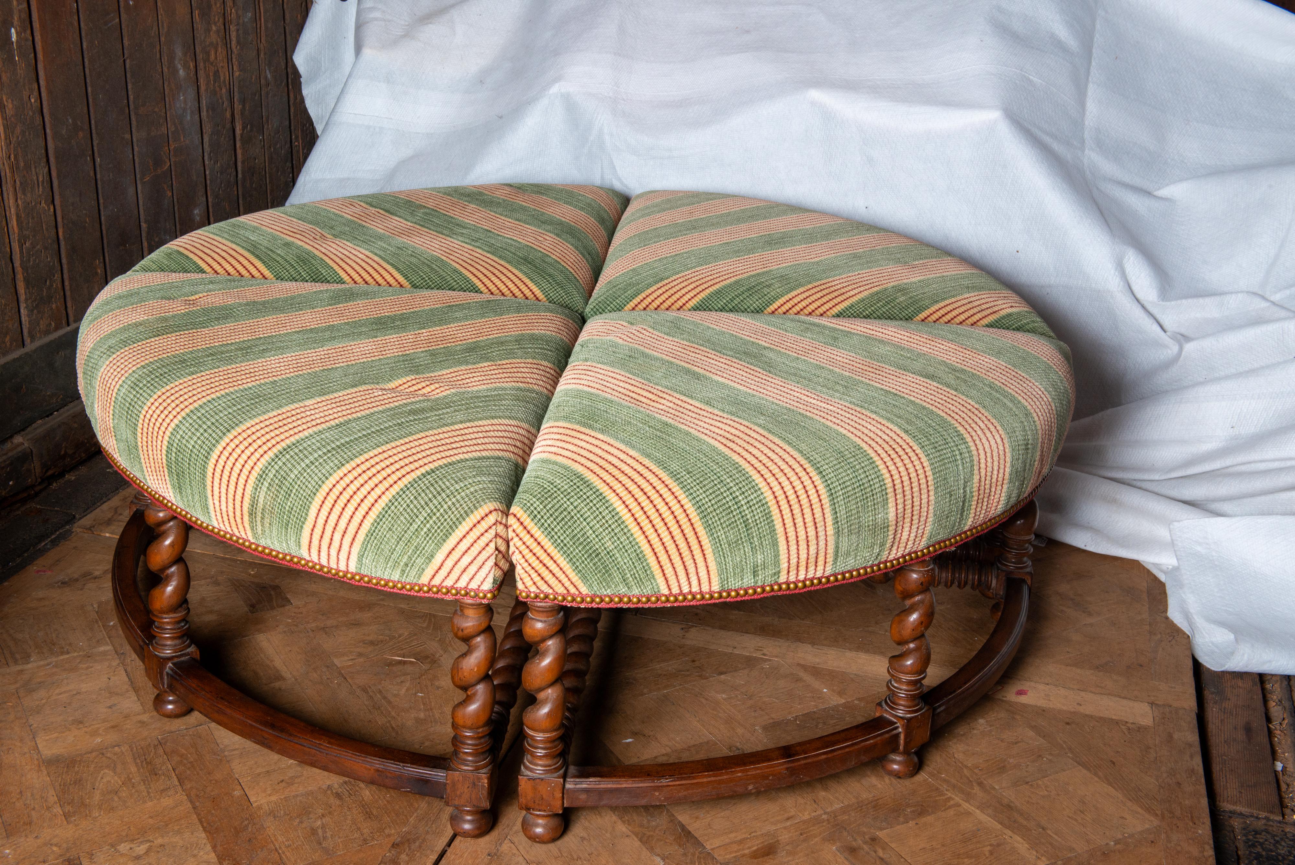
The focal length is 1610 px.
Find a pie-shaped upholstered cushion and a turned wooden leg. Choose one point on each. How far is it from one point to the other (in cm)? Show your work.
Pie-shaped upholstered cushion: pixel (777, 452), depth ≈ 180.0 cm
Turned wooden leg: pixel (472, 723), depth ≈ 185.7 cm
Difference across the image ≈ 46.8 cm
Depth difference = 185.7 - 180.0 = 5.7 cm
Total distance = √(difference across the image² + depth difference²) = √(46.8² + 5.7²) = 47.1 cm
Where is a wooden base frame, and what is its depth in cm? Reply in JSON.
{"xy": [566, 684], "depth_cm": 201.4}
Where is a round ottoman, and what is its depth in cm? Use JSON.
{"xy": [575, 448], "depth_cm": 179.9}
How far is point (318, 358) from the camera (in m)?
1.971
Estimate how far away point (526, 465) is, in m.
1.817
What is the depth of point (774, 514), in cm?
176.7
